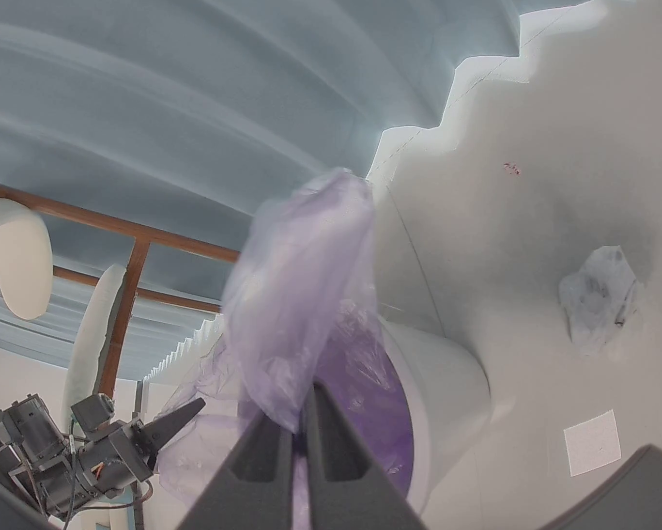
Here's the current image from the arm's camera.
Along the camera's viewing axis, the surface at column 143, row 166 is 37.6cm out.
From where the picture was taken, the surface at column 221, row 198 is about 49.5cm away.
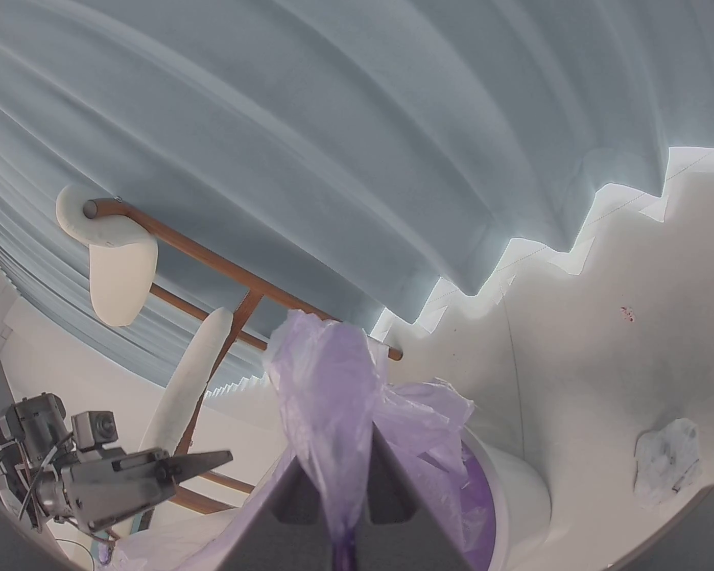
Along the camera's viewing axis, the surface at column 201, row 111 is 38.8cm out.
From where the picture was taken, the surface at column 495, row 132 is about 32.2cm away.
